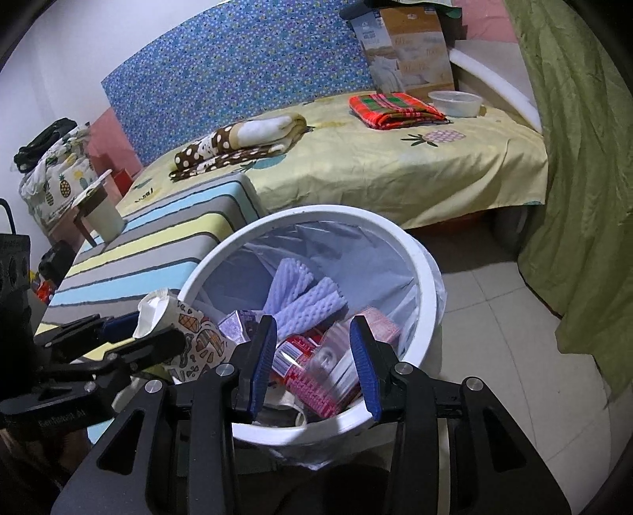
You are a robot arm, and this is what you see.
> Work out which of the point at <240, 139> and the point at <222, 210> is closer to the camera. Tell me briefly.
It looks like the point at <222, 210> is nearer.
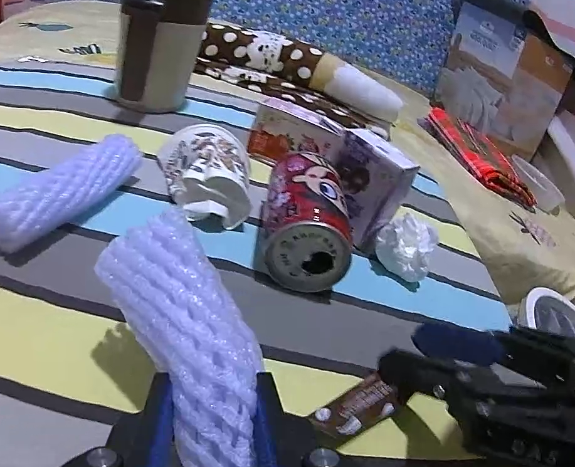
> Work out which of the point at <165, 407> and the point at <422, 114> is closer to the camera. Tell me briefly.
It looks like the point at <165, 407> is nearer.
